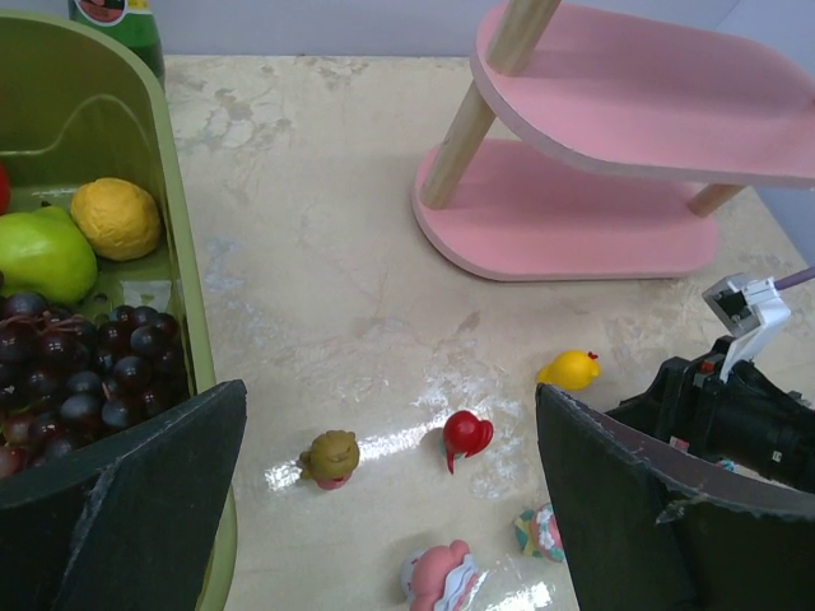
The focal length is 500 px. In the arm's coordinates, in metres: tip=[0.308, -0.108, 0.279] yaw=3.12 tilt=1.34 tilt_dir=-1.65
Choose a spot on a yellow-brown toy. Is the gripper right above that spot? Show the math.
Yellow-brown toy: pixel (329, 463)
Going straight down, the gripper lands at: (310, 502)
Gap right in the picture ≈ 0.007 m
Gap up in the picture ≈ 0.020 m
Picture right, in the arm's axes = (cos(yaw), sin(yaw)) = (cos(3.12), sin(3.12)) = (-1.000, 0.022)
Picture up, in the arm's axes = (-sin(yaw), cos(yaw)) = (-0.022, -1.000)
Move = gap right * picture right + gap up * picture up = 0.007 * (-1.000, 0.022) + 0.020 * (-0.022, -1.000) = (-0.007, -0.020) m
Goal = tip + move = (0.308, -0.108) + (-0.007, -0.020) = (0.301, -0.128) m
Length of the move = sqrt((-0.007)^2 + (-0.020)^2) = 0.021 m
Lined up (within 0.02 m)? 0.021 >= 0.02, so no
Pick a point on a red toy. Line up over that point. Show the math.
Red toy: pixel (465, 435)
Going straight down, the gripper lands at: (310, 502)
Gap right in the picture ≈ 0.110 m
Gap up in the picture ≈ 0.046 m
Picture right, in the arm's axes = (cos(yaw), sin(yaw)) = (cos(3.12), sin(3.12)) = (-1.000, 0.022)
Picture up, in the arm's axes = (-sin(yaw), cos(yaw)) = (-0.022, -1.000)
Move = gap right * picture right + gap up * picture up = 0.110 * (-1.000, 0.022) + 0.046 * (-0.022, -1.000) = (-0.111, -0.044) m
Goal = tip + move = (0.308, -0.108) + (-0.111, -0.044) = (0.197, -0.152) m
Length of the move = sqrt((-0.111)^2 + (-0.044)^2) = 0.119 m
Lined up already (within 0.02 m)? 0.119 >= 0.02, so no
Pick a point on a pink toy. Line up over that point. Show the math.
Pink toy: pixel (439, 575)
Going straight down, the gripper lands at: (310, 502)
Gap right in the picture ≈ 0.085 m
Gap up in the picture ≈ -0.050 m
Picture right, in the arm's axes = (cos(yaw), sin(yaw)) = (cos(3.12), sin(3.12)) = (-1.000, 0.022)
Picture up, in the arm's axes = (-sin(yaw), cos(yaw)) = (-0.022, -1.000)
Move = gap right * picture right + gap up * picture up = 0.085 * (-1.000, 0.022) + (-0.050) * (-0.022, -1.000) = (-0.084, 0.052) m
Goal = tip + move = (0.308, -0.108) + (-0.084, 0.052) = (0.224, -0.056) m
Length of the move = sqrt((-0.084)^2 + 0.052^2) = 0.099 m
Lined up already (within 0.02 m)? 0.099 >= 0.02, so no
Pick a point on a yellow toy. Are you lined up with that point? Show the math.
Yellow toy: pixel (576, 368)
Going straight down, the gripper lands at: (310, 502)
Gap right in the picture ≈ 0.220 m
Gap up in the picture ≈ 0.114 m
Picture right, in the arm's axes = (cos(yaw), sin(yaw)) = (cos(3.12), sin(3.12)) = (-1.000, 0.022)
Picture up, in the arm's axes = (-sin(yaw), cos(yaw)) = (-0.022, -1.000)
Move = gap right * picture right + gap up * picture up = 0.220 * (-1.000, 0.022) + 0.114 * (-0.022, -1.000) = (-0.223, -0.109) m
Goal = tip + move = (0.308, -0.108) + (-0.223, -0.109) = (0.085, -0.217) m
Length of the move = sqrt((-0.223)^2 + (-0.109)^2) = 0.248 m
Lined up (within 0.02 m)? 0.248 >= 0.02, so no
